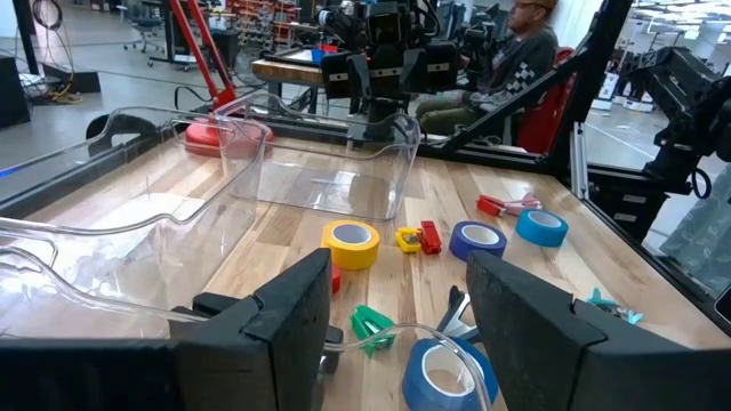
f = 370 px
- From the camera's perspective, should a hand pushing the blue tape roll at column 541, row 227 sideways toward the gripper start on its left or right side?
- right
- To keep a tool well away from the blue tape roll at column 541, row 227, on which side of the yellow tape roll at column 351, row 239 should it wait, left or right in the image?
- left
